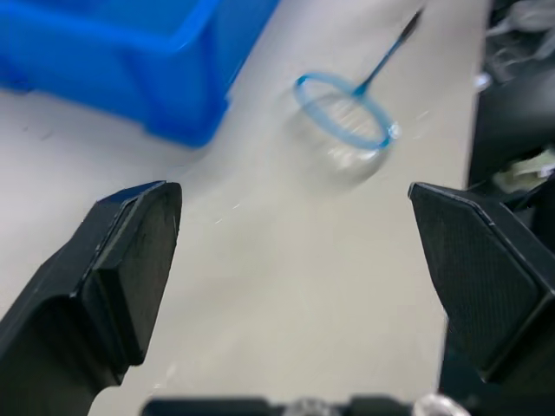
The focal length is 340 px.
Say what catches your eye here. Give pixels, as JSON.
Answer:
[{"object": "net", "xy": [342, 121]}]

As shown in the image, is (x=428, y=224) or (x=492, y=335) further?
(x=428, y=224)

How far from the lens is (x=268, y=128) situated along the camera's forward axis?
249 mm

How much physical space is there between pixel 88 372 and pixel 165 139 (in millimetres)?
200

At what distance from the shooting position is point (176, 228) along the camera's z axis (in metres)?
0.096

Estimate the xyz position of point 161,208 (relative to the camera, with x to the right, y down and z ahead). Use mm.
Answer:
(-27, 0, 80)

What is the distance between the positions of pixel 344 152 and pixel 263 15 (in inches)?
5.36

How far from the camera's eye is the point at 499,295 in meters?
0.062

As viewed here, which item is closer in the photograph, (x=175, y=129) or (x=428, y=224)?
(x=428, y=224)

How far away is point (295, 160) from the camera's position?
0.237 metres

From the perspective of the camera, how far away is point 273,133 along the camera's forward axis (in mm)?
247

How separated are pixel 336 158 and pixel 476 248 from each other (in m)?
0.170

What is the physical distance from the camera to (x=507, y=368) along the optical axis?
0.205 feet

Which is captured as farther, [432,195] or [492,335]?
[432,195]

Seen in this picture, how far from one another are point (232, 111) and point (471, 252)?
0.215m

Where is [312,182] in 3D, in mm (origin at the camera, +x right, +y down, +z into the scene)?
(25, -16, 229)

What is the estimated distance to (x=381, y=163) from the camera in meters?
0.235

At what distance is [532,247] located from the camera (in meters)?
0.061
